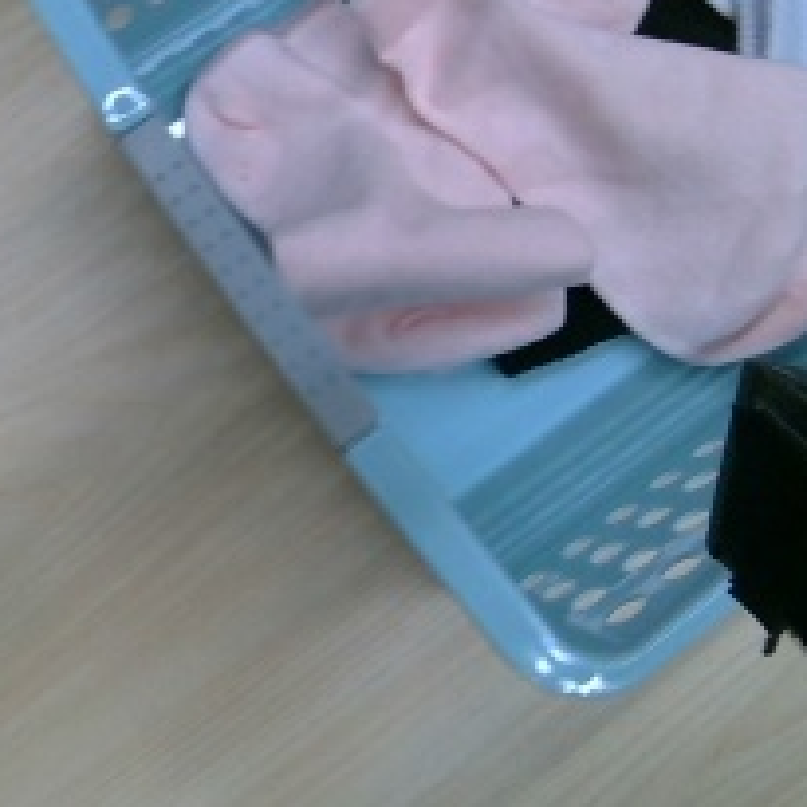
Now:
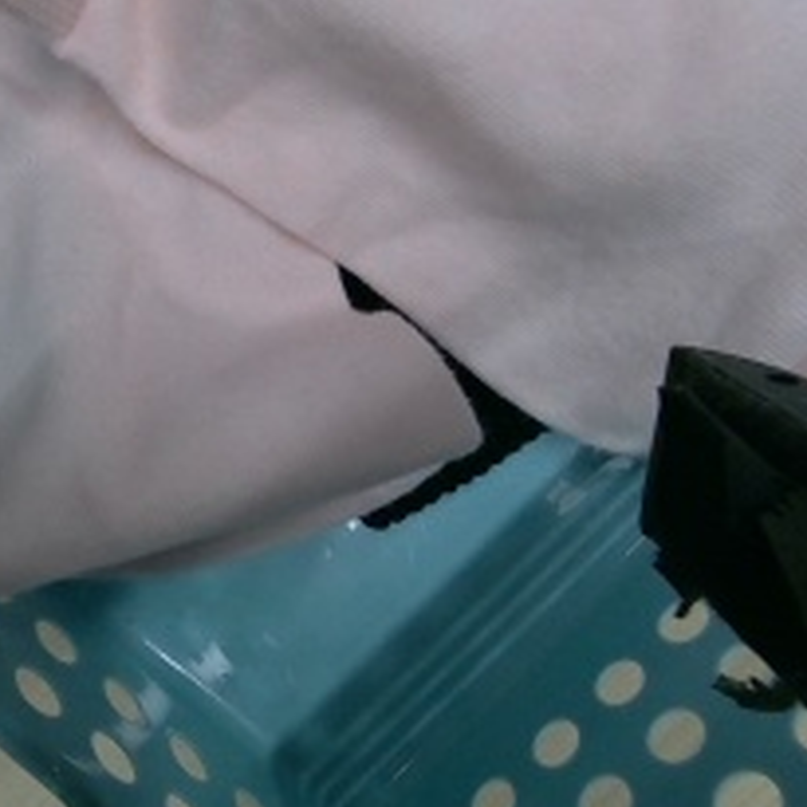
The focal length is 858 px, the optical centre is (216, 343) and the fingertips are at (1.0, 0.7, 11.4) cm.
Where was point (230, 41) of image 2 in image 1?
[480, 58]
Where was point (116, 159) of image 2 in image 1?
[394, 125]
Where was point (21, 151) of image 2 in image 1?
[340, 116]
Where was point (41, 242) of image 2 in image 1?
[341, 162]
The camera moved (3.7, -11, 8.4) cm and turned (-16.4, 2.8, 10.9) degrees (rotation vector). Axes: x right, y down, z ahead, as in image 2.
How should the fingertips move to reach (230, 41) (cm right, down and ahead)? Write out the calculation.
Same point in image 1: (480, 58)
Lens distortion: small
Corrected for the turn = (480, 58) rotated by (16.4, -2.8, -10.9) degrees = (381, -296)
Disparity in y = -296 - 41 = -337 px
Pixels from centre = -296 - 343 = -639 px
Depth = (focal length × move down - pixels from centre × move ahead) / disparity = (858 × (-11) - (-639) × 8.4) / (-337) = (-9438 - (-5367.6)) / (-337) = -4070.4 / (-337) = 12.1 cm
Right of the camera = (x - centre x) × depth / focal length = (230 - 216) × 12.1 / 858 = 0.2 cm
Down from the camera = (y - centre y) × depth / focal length = (41 - 343) × 12.1 / 858 = -4.3 cm
Offset = (right, down, depth) - fingertips = (0.2, -4.3, 12.1) - (1.0, 0.7, 11.4) = (-0.8, -5.0, 0.7) cm
Between the fingers? no
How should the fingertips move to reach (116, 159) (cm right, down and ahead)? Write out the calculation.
Same point in image 1: (394, 125)
Lens distortion: small
Corrected for the turn = (394, 125) rotated by (16.4, -2.8, -10.9) degrees = (296, -192)
Disparity in y = -192 - 159 = -351 px
Pixels from centre = -192 - 343 = -535 px
Depth = (focal length × move down - pixels from centre × move ahead) / disparity = (858 × (-11) - (-535) × 8.4) / (-351) = (-9438 - (-4494)) / (-351) = -4944 / (-351) = 14.1 cm
Right of the camera = (x - centre x) × depth / focal length = (116 - 216) × 14.1 / 858 = -1.6 cm
Down from the camera = (y - centre y) × depth / focal length = (159 - 343) × 14.1 / 858 = -3.0 cm
Offset = (right, down, depth) - fingertips = (-1.6, -3.0, 14.1) - (1.0, 0.7, 11.4) = (-2.6, -3.7, 2.7) cm
Between the fingers? no
